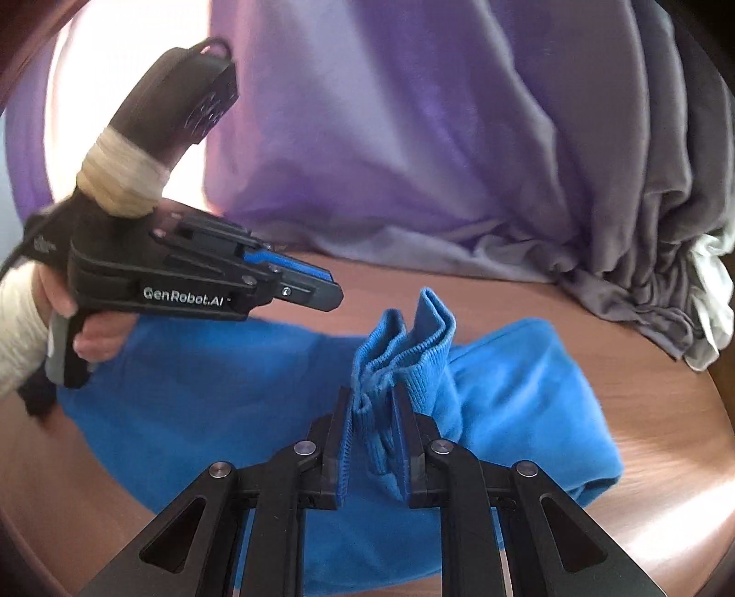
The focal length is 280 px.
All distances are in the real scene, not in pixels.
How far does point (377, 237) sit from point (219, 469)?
32.6 centimetres

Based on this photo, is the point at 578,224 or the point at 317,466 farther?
the point at 578,224

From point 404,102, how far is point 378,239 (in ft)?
0.58

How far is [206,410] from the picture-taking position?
185 millimetres

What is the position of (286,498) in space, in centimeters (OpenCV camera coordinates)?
(-2.0, 4.5, 5.7)

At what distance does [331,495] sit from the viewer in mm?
64

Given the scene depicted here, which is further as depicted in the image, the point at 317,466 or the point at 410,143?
the point at 410,143

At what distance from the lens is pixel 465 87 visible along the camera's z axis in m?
0.18

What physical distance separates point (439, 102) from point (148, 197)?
0.913 ft

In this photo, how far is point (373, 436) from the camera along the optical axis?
119 mm

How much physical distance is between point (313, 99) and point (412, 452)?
29.8 centimetres

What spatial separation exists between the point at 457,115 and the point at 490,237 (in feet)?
0.54

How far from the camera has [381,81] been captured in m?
0.22

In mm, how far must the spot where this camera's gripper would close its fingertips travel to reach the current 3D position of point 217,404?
139

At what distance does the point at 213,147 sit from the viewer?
0.963 feet

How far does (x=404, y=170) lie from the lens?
0.29 m

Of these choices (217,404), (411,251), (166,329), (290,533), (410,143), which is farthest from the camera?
(411,251)

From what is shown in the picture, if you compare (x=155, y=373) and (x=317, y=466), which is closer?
(x=317, y=466)

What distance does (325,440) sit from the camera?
0.272 feet

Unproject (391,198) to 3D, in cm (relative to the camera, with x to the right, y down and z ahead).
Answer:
(2.5, -13.5, 30.5)

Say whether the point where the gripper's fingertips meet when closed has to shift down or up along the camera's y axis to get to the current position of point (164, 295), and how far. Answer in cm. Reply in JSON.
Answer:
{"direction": "up", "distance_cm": 4.6}

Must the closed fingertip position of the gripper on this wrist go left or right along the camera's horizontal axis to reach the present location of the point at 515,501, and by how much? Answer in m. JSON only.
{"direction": "right", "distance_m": 0.039}

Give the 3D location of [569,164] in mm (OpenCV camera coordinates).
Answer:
(190, -144, 188)

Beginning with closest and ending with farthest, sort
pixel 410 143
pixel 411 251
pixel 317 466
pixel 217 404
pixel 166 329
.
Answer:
1. pixel 317 466
2. pixel 217 404
3. pixel 166 329
4. pixel 410 143
5. pixel 411 251

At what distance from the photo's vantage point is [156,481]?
12.8 centimetres

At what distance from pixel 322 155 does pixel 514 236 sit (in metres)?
0.24

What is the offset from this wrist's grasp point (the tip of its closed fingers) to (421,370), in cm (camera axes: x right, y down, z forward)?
(2.2, -1.3, -1.1)
